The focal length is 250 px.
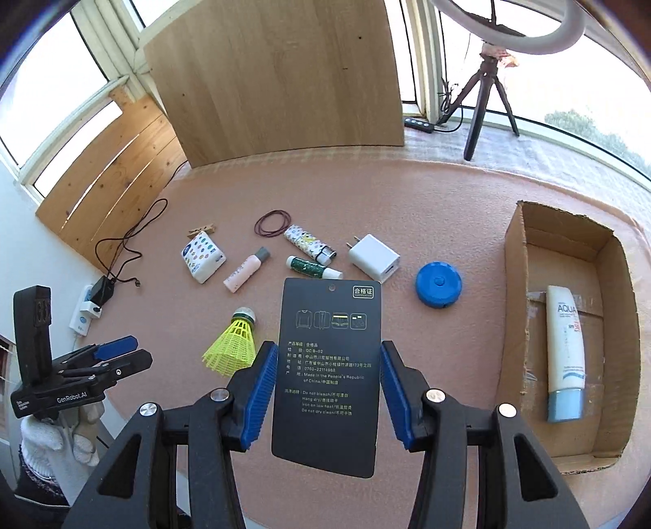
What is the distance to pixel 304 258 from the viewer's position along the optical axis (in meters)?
0.310

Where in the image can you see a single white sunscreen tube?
(565, 342)

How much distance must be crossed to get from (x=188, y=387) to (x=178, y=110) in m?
0.604

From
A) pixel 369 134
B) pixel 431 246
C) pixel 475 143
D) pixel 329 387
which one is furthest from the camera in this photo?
pixel 369 134

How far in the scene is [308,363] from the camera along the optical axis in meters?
0.115

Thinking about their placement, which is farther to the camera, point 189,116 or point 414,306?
point 189,116

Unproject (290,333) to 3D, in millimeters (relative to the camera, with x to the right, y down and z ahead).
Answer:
(-18, 25, 122)

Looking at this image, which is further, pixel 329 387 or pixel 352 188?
pixel 352 188

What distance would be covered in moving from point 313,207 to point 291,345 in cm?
27.1

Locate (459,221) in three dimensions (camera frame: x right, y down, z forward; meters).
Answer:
(0.168, -0.077, 0.280)

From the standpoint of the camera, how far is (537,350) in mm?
180

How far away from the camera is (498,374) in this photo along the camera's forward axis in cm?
18.8

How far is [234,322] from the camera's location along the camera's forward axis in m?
0.262

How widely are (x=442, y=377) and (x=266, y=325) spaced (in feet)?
0.643

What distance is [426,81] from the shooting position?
32.9 centimetres

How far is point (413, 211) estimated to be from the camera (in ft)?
0.997

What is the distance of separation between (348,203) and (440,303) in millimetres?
190

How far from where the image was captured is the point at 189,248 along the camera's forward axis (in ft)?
1.133
